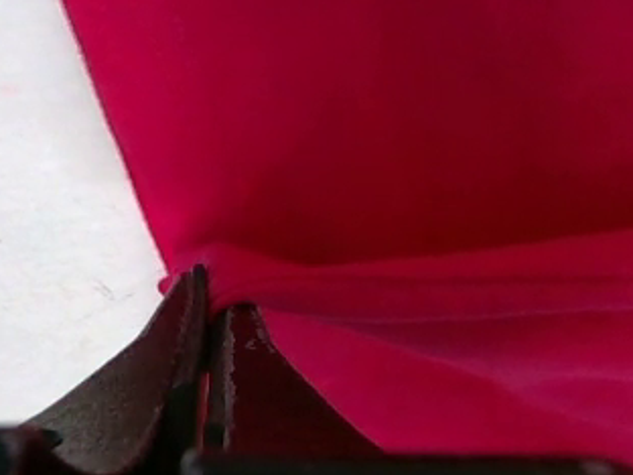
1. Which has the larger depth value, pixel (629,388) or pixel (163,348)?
Pixel (629,388) is further.
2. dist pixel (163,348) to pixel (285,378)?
Estimated: 1.9 centimeters.
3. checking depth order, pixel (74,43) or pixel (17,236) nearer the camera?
The nearer one is pixel (74,43).
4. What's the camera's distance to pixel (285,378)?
Maybe 9.6 centimeters.
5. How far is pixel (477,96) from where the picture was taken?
About 14.9 centimeters.
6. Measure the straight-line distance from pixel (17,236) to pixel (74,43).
approx 5.0 centimeters
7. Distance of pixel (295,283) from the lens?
I'd say 16.0 centimeters.
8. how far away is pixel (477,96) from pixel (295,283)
Approximately 5.0 centimeters.
